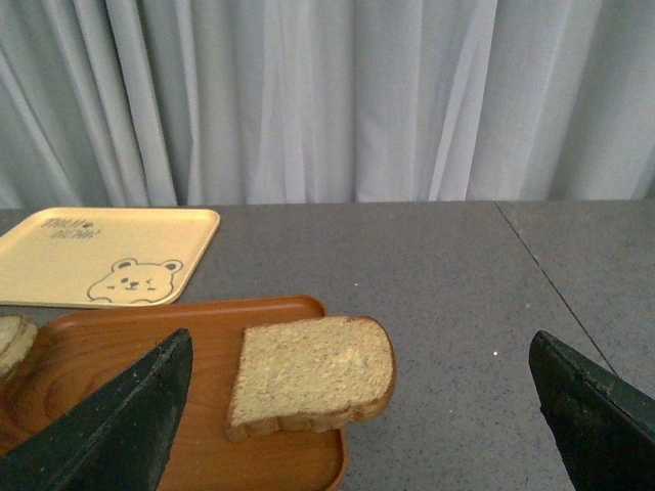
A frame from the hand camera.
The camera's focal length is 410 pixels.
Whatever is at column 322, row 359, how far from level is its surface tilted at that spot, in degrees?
9 deg
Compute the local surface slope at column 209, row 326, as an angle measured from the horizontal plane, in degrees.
0 deg
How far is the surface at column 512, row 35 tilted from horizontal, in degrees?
88 deg
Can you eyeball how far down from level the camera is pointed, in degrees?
33 deg
